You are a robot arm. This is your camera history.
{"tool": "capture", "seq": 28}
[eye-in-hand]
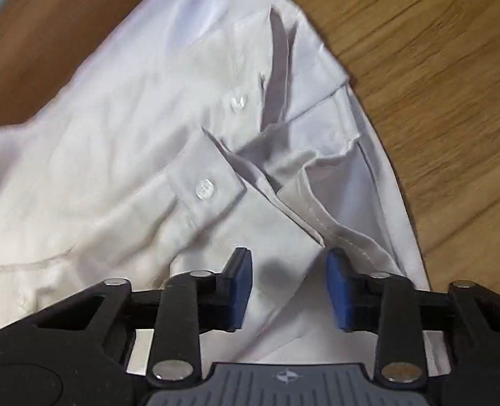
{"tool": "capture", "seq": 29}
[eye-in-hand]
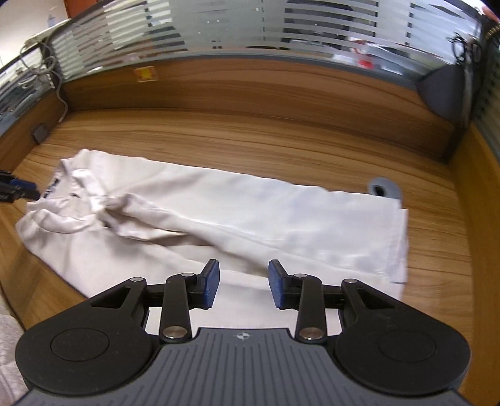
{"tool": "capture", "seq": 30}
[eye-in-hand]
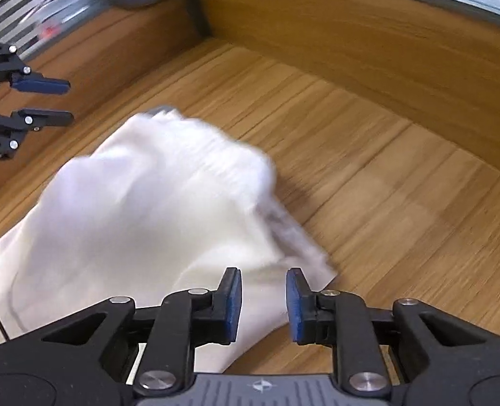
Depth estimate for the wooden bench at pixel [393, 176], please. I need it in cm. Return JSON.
{"estimate_cm": 26.3}
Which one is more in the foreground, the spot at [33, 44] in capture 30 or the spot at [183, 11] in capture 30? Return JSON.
{"estimate": "spot at [33, 44] in capture 30"}
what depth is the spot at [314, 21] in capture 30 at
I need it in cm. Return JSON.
{"estimate_cm": 33.0}
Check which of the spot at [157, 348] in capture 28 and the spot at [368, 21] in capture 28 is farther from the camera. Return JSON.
{"estimate": "spot at [368, 21] in capture 28"}
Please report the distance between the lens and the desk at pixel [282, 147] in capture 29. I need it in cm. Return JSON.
{"estimate_cm": 38.8}
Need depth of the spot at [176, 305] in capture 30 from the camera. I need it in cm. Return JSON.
{"estimate_cm": 8.9}
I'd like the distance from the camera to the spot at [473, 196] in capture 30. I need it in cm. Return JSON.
{"estimate_cm": 23.0}
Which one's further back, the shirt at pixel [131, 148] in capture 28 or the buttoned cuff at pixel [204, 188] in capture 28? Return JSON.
{"estimate": "shirt"}
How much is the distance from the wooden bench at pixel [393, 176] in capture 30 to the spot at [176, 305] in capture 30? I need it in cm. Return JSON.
{"estimate_cm": 22.3}
